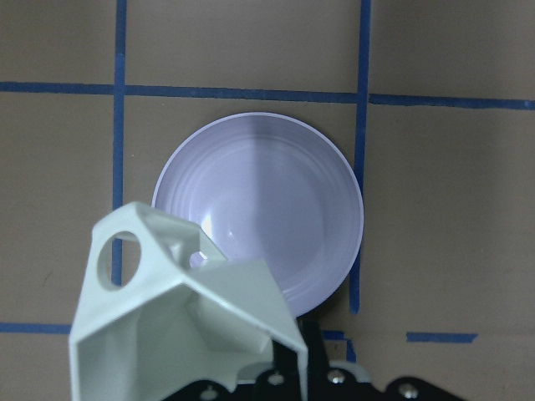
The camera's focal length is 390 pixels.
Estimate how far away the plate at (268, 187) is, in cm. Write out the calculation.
Actual size ≈ 19.2 cm
Opposite edges: (192, 135), (354, 259)
Size in pixels = √((354 - 192)² + (259 - 135)²) = 204 px
Distance from the camera = focal length × actual size / size in pixels = 390 × 19.2 / 204 = 36.7 cm
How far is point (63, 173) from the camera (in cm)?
38.2
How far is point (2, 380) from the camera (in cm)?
39.2
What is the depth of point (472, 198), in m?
0.39
